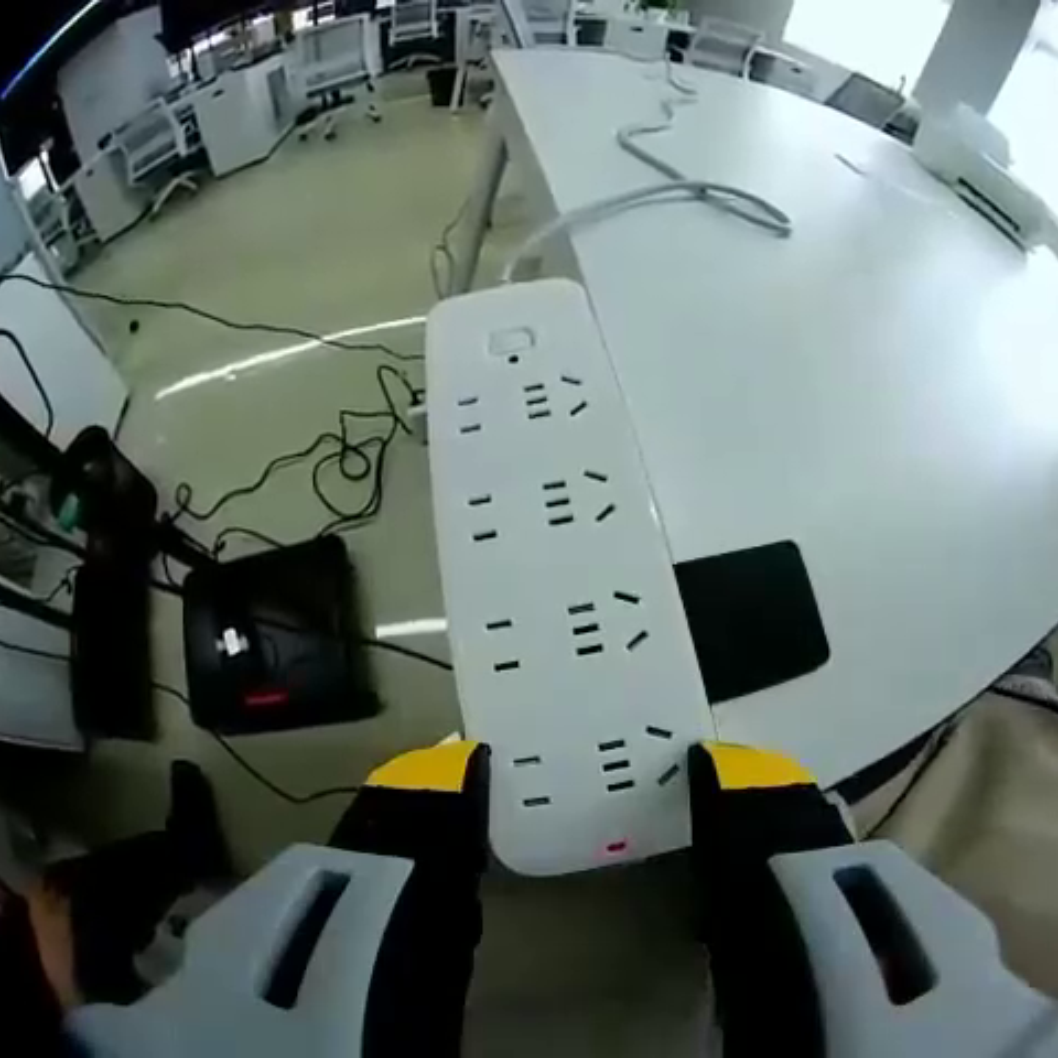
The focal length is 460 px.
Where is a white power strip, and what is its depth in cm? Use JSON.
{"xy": [569, 638], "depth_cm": 13.6}
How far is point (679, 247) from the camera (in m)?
0.239
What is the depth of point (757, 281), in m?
0.235
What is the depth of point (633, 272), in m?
0.223
